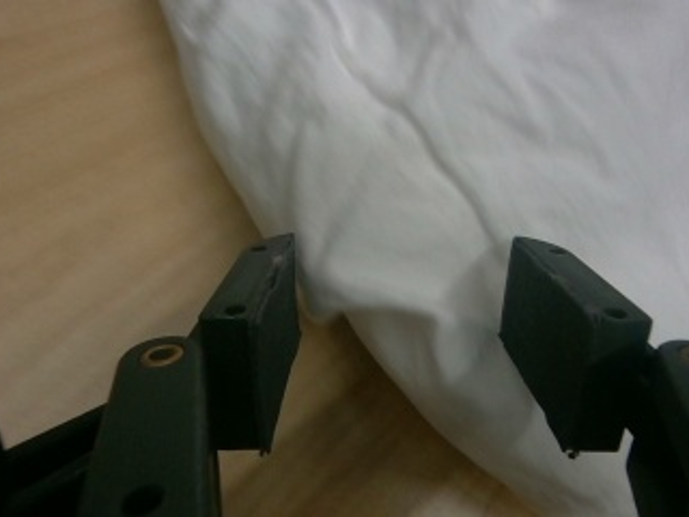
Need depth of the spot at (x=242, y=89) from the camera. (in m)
About 0.148 meters

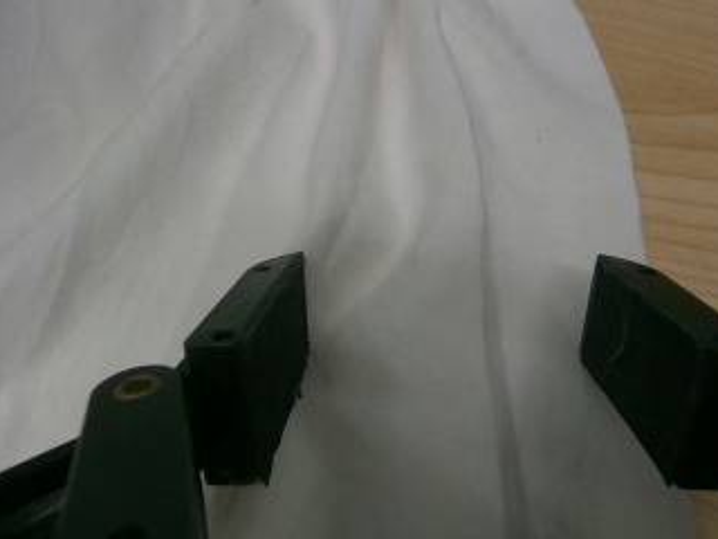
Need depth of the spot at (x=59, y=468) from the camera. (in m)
About 0.066 meters

